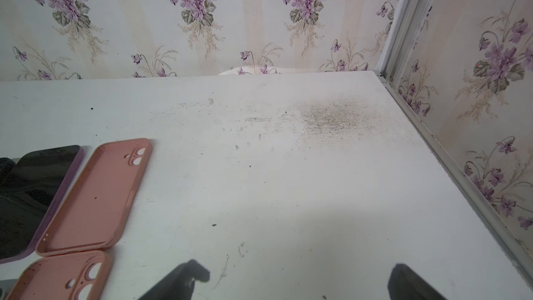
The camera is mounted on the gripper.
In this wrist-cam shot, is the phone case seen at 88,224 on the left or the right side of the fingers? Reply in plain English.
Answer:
My answer: left.
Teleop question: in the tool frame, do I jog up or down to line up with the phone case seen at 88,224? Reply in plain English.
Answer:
It's down.
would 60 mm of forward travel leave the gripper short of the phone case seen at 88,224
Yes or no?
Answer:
Yes
